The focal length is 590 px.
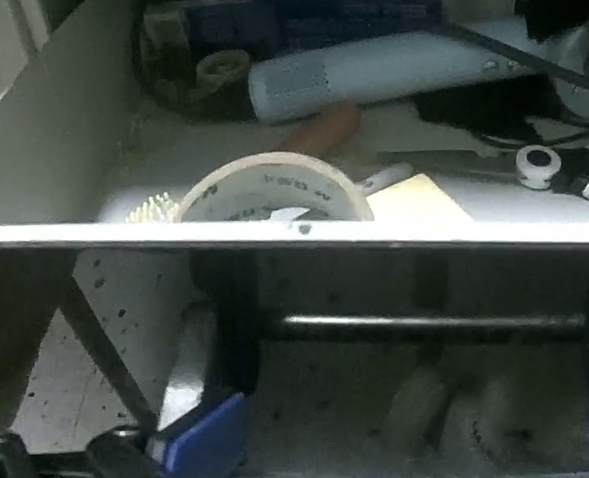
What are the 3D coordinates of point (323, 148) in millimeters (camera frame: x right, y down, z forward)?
(15, -49, 322)

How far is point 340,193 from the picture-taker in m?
0.218

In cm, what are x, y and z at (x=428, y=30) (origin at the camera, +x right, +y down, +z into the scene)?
(7.5, -12.4, 32.9)

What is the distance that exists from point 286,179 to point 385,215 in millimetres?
60

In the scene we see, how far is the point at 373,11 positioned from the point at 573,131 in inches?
5.65

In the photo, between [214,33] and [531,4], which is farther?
[214,33]

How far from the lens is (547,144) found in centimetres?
31.5

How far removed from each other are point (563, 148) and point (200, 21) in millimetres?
253

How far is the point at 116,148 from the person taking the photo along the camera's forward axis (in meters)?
0.378

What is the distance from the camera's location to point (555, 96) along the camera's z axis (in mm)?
322

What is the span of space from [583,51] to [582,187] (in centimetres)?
7.8

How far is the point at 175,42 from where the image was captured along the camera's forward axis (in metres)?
0.403

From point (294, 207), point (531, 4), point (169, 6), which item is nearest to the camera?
point (294, 207)

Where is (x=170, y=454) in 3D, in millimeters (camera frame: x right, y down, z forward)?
(-21, 34, 91)

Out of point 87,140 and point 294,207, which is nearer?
point 294,207

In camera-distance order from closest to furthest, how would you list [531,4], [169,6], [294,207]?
[294,207], [531,4], [169,6]

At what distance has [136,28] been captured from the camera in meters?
0.385

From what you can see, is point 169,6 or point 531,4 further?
point 169,6

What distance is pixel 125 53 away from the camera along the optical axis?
380 millimetres

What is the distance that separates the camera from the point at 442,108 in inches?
13.41

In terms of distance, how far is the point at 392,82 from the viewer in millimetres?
334

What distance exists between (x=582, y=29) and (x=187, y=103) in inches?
9.72

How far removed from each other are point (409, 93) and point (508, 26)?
72 millimetres
